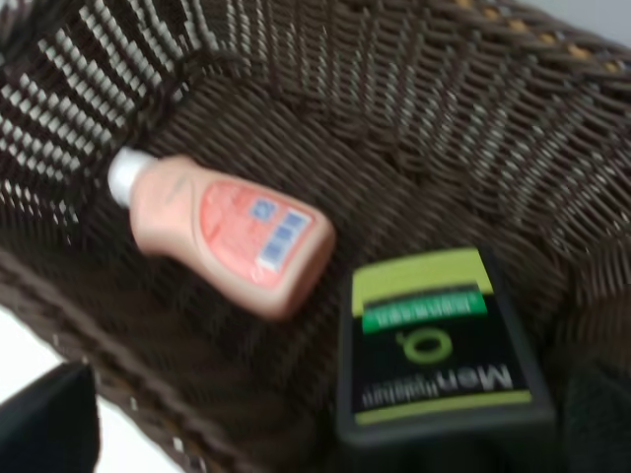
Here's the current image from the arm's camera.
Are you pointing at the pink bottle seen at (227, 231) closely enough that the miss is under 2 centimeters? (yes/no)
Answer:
No
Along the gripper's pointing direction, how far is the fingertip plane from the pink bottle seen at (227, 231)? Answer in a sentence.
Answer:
The pink bottle seen at (227, 231) lies ahead of the gripper tips, along the gripper axis, by 13.6 centimeters.
